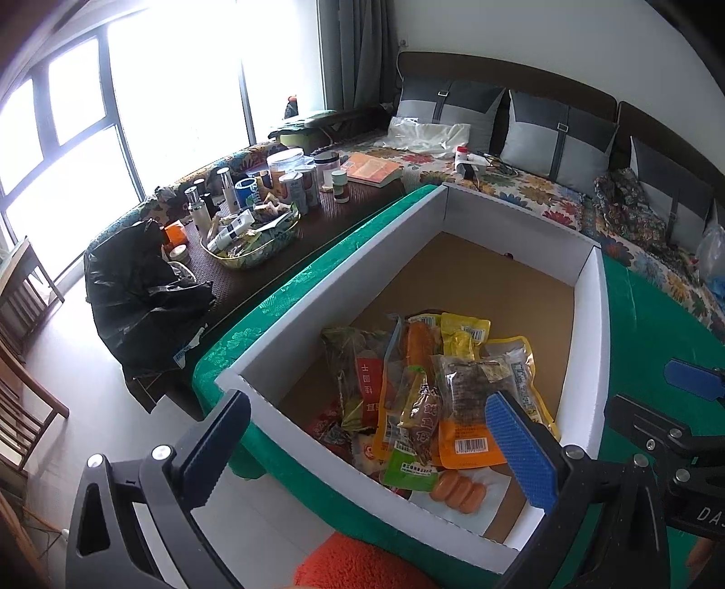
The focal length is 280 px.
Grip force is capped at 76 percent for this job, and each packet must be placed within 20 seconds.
**How far is point [276, 166] to the dark side table near [310, 243]?**
Roughly 29.4 cm

**What's the camera's distance to the white-walled box near [362, 273]?**
Roughly 33.8 cm

**Length of the straight line joining the white-walled box near [362, 273] and the black bag near [136, 290]?**
Roughly 41.4 cm

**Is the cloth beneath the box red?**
No, it is green.

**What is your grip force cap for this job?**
76 percent

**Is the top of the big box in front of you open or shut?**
It is open.

**When you look at this photo, can you tell me which of the two, point [276, 166] or the black bag near [136, 290], is positioned farther away from the camera that took it?**
Point [276, 166]

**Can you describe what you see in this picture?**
A white-walled box holding packaged foods sits on a green-covered table in a bright room, with a cluttered dark table, large windows and a floral-covered sofa behind it and black gripper jaws in front.

